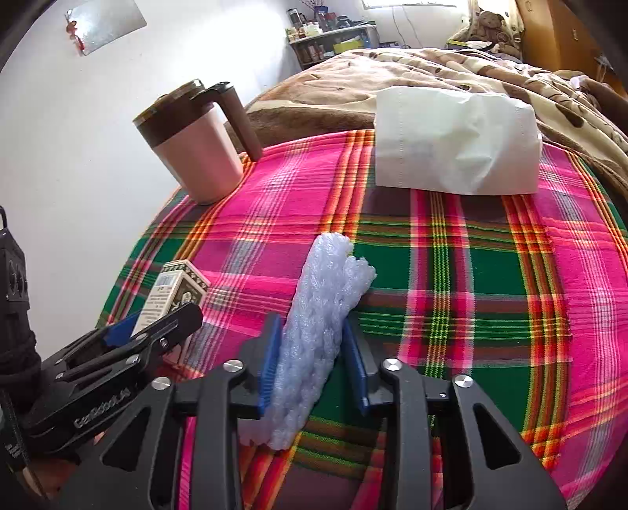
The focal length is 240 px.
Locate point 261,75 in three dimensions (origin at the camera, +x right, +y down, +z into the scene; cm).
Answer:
(-33.7, -133.7, 135.5)

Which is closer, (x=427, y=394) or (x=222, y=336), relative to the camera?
(x=427, y=394)

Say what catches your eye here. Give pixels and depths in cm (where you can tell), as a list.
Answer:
- carton (173, 290): 14.0 cm
- white foam net sleeve (318, 334)
- white tissue pack (455, 145): 12.7 cm
- brown blanket (412, 71): 52.1 cm

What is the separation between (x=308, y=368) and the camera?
0.10 m

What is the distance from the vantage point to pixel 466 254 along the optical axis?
0.12m

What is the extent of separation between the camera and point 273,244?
0.18 meters

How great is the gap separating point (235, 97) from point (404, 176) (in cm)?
16.6

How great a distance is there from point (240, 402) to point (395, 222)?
0.463 feet

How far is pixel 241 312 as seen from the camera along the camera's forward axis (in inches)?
6.00

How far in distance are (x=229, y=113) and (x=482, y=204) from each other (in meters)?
0.23

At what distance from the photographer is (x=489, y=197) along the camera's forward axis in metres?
0.14

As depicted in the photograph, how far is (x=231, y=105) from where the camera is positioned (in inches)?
7.13

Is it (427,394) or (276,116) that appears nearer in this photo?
(427,394)

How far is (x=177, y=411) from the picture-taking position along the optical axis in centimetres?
6.1

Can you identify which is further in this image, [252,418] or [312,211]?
[312,211]

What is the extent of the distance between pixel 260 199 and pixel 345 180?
0.261 feet

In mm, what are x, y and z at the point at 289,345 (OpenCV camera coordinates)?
(-8, 38, 105)

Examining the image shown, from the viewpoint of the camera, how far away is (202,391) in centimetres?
6.4
